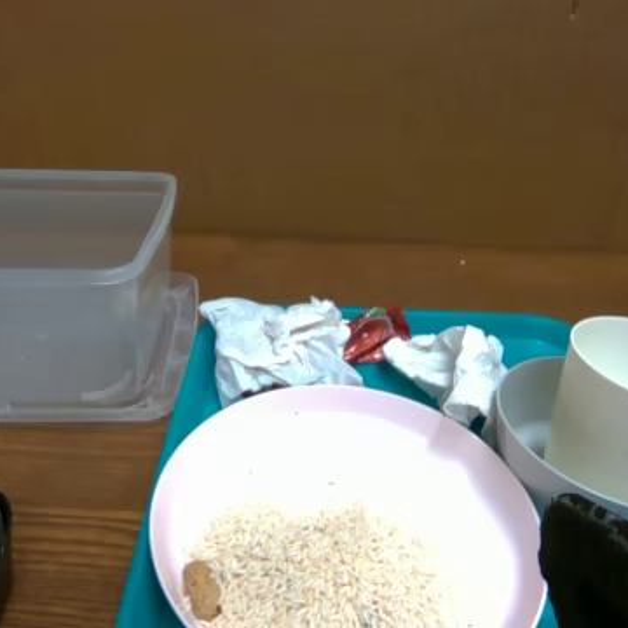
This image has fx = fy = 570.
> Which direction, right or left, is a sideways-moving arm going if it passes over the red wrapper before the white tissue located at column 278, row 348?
Left.
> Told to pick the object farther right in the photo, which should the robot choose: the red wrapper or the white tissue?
The red wrapper.
